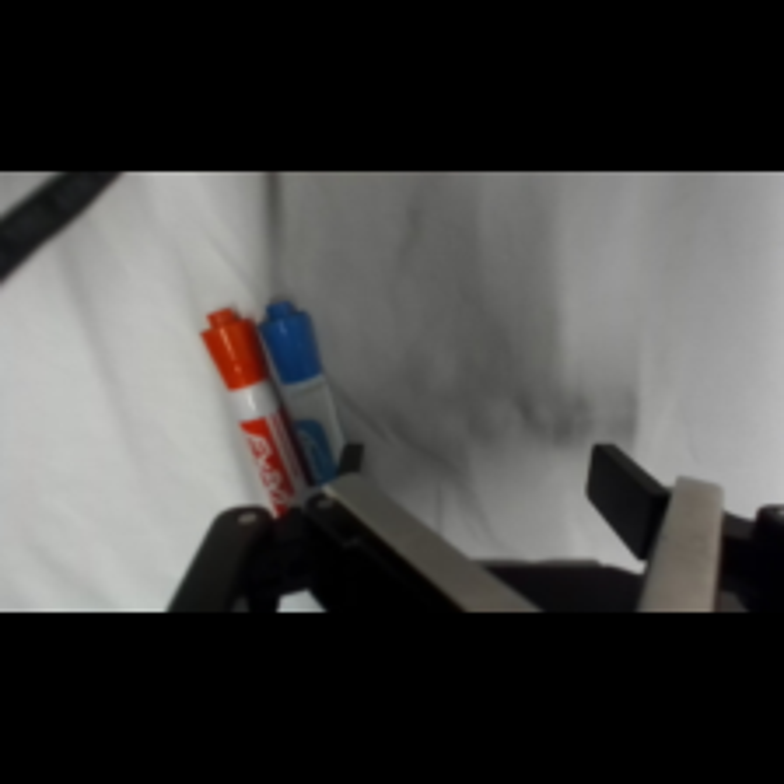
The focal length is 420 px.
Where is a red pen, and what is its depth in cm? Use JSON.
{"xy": [232, 344], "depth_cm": 15.4}
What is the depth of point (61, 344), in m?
0.163
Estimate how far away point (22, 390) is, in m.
0.168
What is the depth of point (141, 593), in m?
0.199
